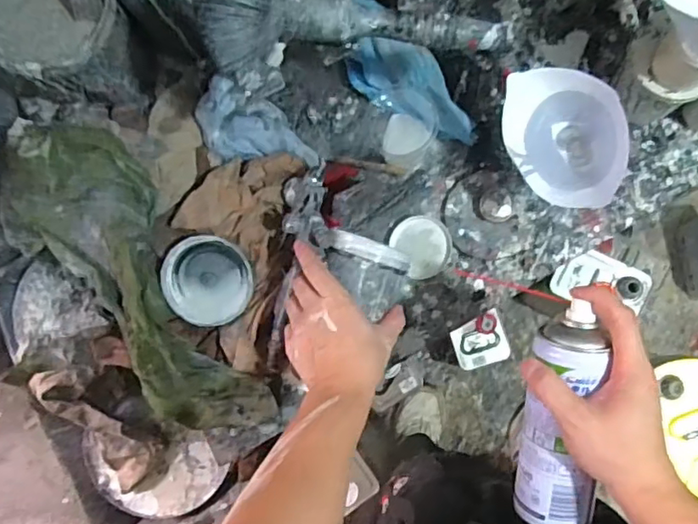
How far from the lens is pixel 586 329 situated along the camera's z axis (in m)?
0.429

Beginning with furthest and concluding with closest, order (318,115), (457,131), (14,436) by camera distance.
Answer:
1. (14,436)
2. (318,115)
3. (457,131)

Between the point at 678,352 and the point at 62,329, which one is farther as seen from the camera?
the point at 678,352

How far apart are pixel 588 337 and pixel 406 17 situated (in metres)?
0.281

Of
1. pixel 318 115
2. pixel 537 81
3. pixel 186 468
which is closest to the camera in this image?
pixel 537 81

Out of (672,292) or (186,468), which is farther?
(672,292)

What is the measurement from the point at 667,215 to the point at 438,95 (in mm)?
875

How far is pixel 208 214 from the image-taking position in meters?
0.647

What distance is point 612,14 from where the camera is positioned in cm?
65.5

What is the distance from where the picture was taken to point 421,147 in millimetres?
663

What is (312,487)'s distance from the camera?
0.422 metres

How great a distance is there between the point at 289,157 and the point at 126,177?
17.1 cm

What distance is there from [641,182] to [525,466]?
36.8 centimetres

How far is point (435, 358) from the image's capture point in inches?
51.52

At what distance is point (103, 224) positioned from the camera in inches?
25.16

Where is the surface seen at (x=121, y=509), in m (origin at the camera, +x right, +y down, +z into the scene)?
(-0.397, 0.436, 1.042)

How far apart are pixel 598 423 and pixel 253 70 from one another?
1.210 ft

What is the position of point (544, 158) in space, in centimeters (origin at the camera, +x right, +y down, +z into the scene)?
(19.6, -10.3, 57.3)

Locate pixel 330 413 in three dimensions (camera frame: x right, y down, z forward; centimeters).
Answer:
(-1.4, 12.6, 48.4)

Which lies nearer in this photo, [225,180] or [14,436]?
[225,180]

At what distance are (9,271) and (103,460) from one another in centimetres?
37.8

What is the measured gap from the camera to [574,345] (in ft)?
1.402

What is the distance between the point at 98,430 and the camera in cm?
99.6
